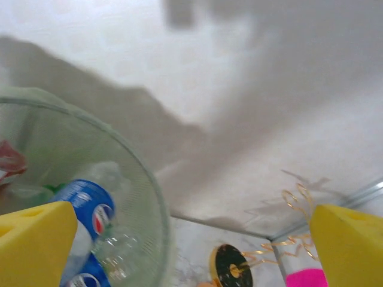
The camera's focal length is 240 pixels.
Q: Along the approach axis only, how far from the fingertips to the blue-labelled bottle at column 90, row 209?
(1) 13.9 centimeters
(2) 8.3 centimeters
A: (2)
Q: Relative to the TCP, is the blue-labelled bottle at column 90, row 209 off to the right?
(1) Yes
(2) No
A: (2)
